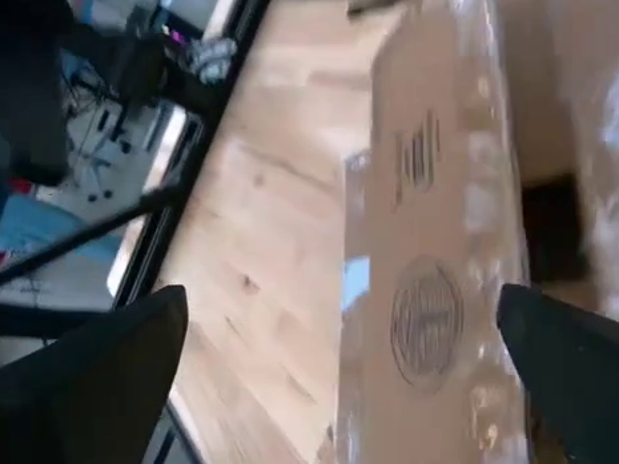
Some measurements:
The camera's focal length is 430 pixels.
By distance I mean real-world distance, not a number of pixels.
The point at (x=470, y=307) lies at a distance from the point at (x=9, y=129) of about 152 mm.
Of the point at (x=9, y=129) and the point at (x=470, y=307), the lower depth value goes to the point at (x=9, y=129).
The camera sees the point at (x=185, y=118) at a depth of 662 mm.
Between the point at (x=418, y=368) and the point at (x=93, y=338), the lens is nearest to the point at (x=93, y=338).
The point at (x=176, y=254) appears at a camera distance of 610 mm.
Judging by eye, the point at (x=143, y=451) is 85 mm from the camera.
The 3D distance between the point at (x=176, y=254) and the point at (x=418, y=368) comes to 486 mm.
